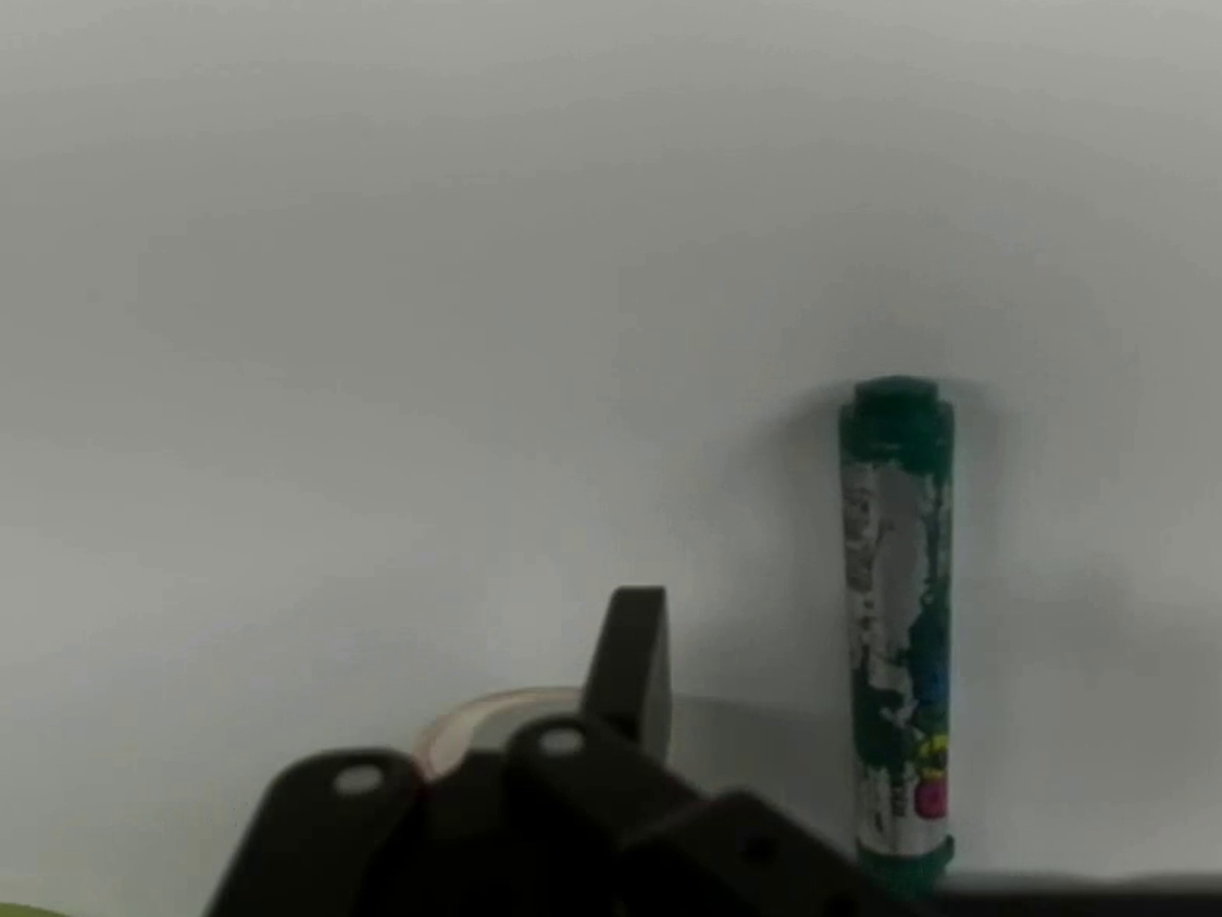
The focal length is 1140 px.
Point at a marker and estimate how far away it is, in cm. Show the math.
Location: (900, 616)
Edges: (845, 634), (951, 634)
Size in the image = 951 − 845 = 106 px
Actual size ≈ 1.9 cm
Distance from the camera = focal length × actual size ÷ size in the image = 1140 × 1.9 ÷ 106 = 20.4 cm
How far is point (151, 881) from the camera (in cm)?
22.8
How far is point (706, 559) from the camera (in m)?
0.211
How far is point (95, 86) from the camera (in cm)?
18.8
